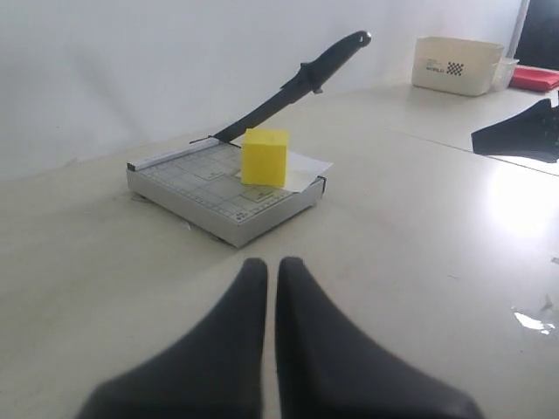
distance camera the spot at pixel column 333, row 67 55.0 centimetres
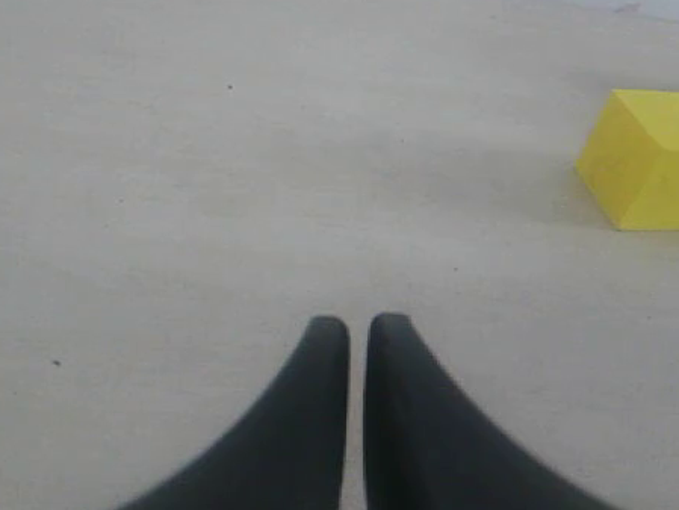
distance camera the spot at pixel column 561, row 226 42.7 centimetres
